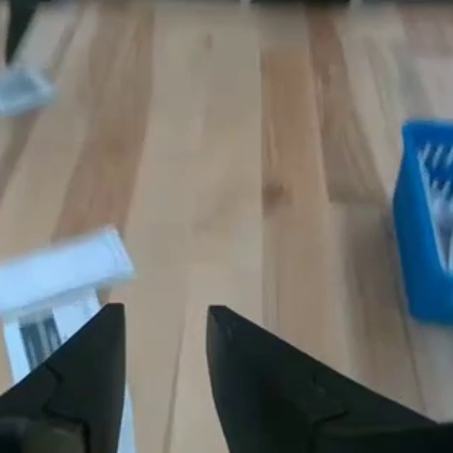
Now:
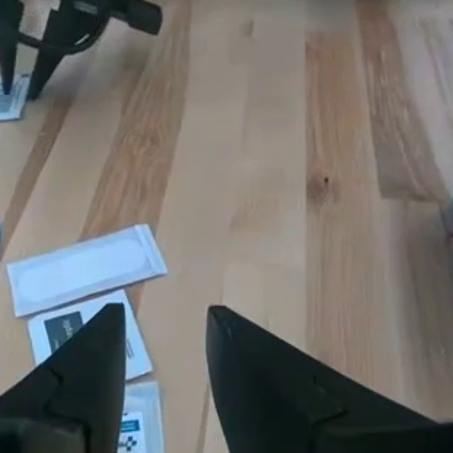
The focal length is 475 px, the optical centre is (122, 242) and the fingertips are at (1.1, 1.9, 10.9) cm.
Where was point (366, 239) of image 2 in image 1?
[316, 240]
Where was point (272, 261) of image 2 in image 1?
[233, 262]
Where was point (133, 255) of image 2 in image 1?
[102, 257]
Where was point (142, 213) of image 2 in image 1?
[110, 218]
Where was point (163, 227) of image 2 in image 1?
[131, 231]
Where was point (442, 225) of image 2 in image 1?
[382, 226]
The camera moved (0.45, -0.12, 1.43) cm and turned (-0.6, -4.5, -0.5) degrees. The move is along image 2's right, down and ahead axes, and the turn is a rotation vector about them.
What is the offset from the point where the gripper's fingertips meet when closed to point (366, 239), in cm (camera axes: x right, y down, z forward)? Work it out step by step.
Same point in image 1: (316, 240)
Lens distortion: small
Corrected for the turn = (316, 240) rotated by (0.6, 4.5, 0.5) degrees = (361, 237)
Shift in x = 361 - 366 = -5 px, too small to triangulate
Depth ~ 26.9 cm
Right of the camera = (x - centre x) * depth / focal length = (366 - 122) * 26.9 / 475 = 13.8 cm
Down from the camera = (y - centre y) * depth / focal length = (239 - 242) * 26.9 / 475 = -0.2 cm
From the fingertips = (right, down, depth) - fingertips = (13.8, -0.2, 26.9) - (1.1, 1.9, 10.9) = (12.7, -2.1, 16.0) cm
Would closing now pinch that exact spot? no
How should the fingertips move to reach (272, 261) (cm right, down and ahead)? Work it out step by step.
Same point in image 1: (233, 262)
Lens distortion: small
Corrected for the turn = (233, 262) rotated by (0.6, 4.5, 0.5) degrees = (273, 259)
Shift in y = 259 - 261 = -2 px, too small to triangulate
Depth ~ 26.7 cm
Right of the camera = (x - centre x) * depth / focal length = (272 - 122) * 26.7 / 475 = 8.4 cm
Down from the camera = (y - centre y) * depth / focal length = (261 - 242) * 26.7 / 475 = 1.1 cm
From the fingertips = (right, down, depth) - fingertips = (8.4, 1.1, 26.7) - (1.1, 1.9, 10.9) = (7.3, -0.8, 15.8) cm
Would closing now pinch that exact spot? no
